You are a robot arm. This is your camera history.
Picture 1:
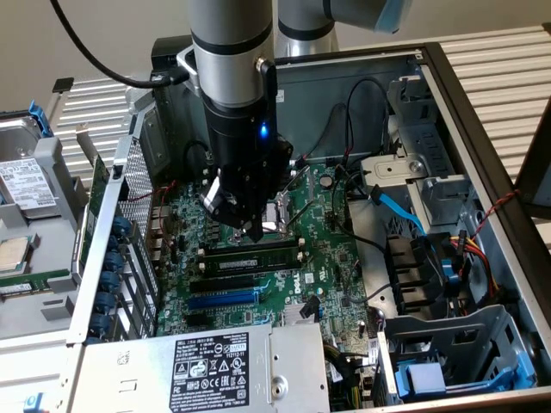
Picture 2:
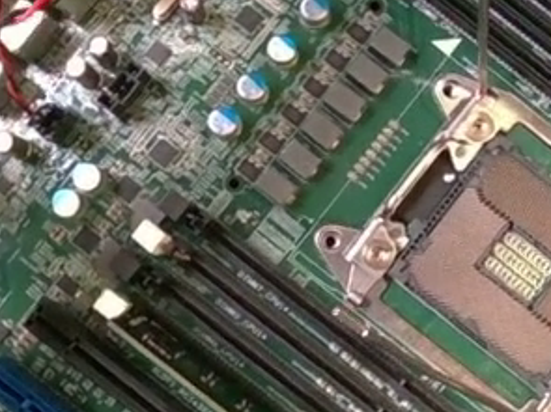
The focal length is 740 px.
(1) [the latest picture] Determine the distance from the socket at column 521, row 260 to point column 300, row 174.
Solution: Approximately 2.7 inches.
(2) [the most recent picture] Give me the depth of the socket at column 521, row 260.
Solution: Approximately 8.3 inches.
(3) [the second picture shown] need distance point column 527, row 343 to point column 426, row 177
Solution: Approximately 2.2 inches.
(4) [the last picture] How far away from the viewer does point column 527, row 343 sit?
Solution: Approximately 8.2 inches.
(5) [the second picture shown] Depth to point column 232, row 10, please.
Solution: Approximately 8.6 inches.
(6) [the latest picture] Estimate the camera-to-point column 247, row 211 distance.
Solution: Approximately 8.4 inches.
